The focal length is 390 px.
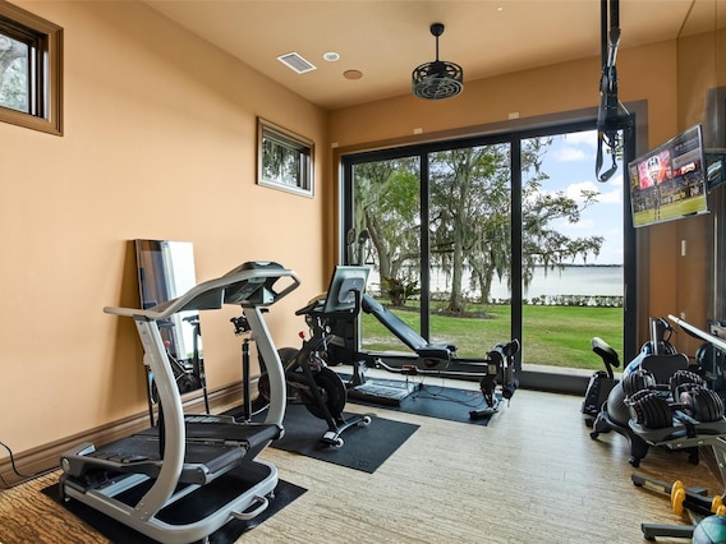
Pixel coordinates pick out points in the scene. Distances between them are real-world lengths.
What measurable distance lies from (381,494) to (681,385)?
1.86 metres

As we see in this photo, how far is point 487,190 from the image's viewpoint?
4.86 metres

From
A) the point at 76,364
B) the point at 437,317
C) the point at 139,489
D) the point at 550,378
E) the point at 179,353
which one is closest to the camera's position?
the point at 139,489

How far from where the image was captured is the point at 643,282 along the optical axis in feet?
12.8

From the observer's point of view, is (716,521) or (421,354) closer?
(716,521)

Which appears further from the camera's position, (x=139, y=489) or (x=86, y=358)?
(x=86, y=358)

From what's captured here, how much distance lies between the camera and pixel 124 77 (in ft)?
10.8

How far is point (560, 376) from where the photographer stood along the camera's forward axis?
4.30m

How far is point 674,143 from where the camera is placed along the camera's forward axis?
2.96m

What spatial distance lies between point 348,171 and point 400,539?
4797 mm

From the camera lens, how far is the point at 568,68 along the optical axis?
4.21 meters

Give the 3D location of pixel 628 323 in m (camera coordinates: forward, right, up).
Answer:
(4.05, 2.85, -0.55)

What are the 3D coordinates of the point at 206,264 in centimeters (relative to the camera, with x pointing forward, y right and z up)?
(395, -155, 7)

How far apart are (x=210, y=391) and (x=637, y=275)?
179 inches

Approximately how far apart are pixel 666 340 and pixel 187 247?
4.38m

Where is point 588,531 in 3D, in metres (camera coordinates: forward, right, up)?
(2.00, 1.19, -1.37)

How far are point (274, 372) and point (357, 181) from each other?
376 centimetres

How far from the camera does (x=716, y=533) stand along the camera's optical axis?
1533 millimetres

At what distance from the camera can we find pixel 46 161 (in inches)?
110

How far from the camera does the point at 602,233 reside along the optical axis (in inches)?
167

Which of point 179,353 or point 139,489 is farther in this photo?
point 179,353

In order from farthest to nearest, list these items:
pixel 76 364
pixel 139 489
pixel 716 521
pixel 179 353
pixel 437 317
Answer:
pixel 437 317
pixel 179 353
pixel 76 364
pixel 139 489
pixel 716 521

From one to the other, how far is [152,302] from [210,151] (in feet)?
5.38
